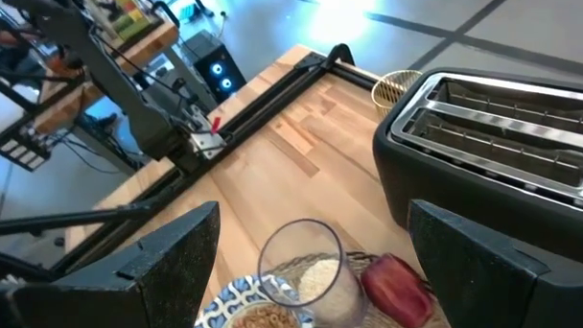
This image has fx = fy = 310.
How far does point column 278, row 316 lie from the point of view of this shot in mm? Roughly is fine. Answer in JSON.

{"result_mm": 405}

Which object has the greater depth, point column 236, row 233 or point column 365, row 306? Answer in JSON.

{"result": "point column 236, row 233"}

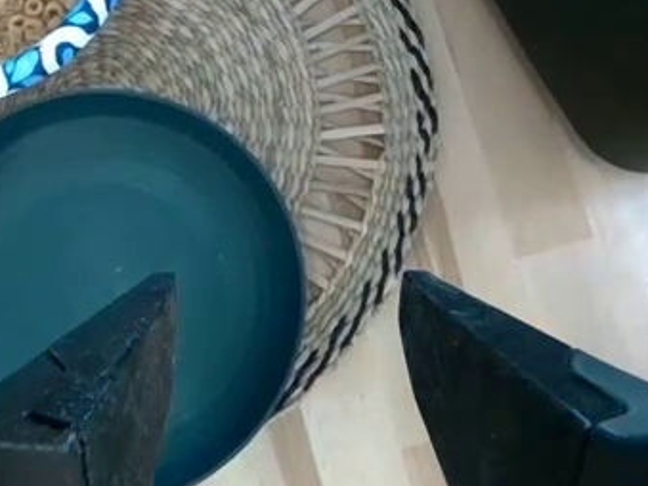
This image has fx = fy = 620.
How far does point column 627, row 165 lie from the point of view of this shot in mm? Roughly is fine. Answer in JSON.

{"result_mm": 342}

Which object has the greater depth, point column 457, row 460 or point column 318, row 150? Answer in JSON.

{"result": "point column 318, row 150"}

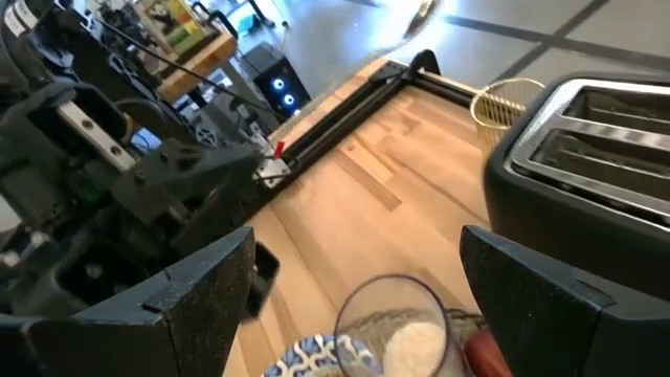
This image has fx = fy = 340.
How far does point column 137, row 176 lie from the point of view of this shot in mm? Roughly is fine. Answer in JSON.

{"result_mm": 192}

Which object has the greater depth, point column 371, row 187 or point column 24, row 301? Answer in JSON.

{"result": "point column 371, row 187"}

